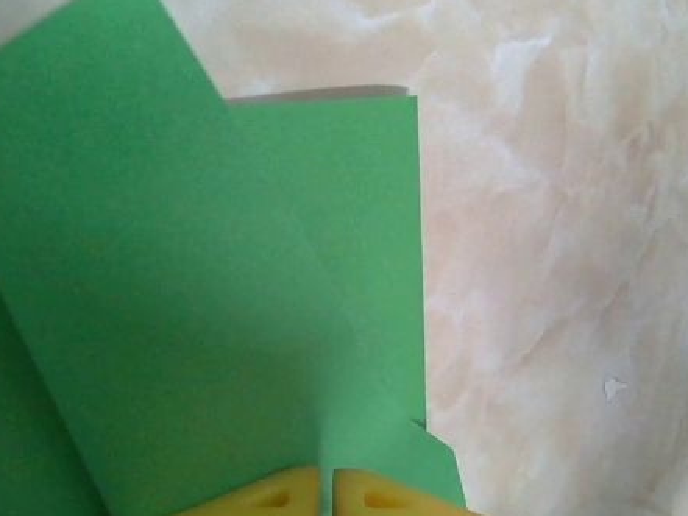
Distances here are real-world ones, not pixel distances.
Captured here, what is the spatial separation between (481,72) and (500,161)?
0.018 m

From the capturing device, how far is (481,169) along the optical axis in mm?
118

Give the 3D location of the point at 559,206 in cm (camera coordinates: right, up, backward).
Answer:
(4.9, 1.2, -14.1)

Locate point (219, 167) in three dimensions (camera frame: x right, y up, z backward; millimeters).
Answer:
(-15, 11, -74)

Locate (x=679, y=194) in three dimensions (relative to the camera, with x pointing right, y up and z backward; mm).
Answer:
(105, 20, -195)

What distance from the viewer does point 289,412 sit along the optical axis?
8.7cm

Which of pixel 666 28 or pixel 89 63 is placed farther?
pixel 666 28

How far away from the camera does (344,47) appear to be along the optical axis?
0.293ft

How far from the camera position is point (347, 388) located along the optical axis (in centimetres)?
9.6

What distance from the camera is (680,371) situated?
0.221 meters

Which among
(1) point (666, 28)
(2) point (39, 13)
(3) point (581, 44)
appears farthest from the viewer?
(1) point (666, 28)

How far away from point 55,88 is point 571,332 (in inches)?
5.20

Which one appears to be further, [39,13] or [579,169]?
[579,169]

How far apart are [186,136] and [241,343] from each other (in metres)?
0.027

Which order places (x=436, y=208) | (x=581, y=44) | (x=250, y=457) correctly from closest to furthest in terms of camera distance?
(x=250, y=457)
(x=436, y=208)
(x=581, y=44)

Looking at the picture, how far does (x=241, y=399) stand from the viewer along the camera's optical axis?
0.081 metres

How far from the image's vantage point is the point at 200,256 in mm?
74

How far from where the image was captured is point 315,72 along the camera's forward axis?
86mm

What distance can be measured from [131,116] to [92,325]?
0.076 feet

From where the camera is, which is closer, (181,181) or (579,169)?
(181,181)

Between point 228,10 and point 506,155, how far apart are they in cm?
6.7

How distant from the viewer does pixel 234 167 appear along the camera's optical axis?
0.075m
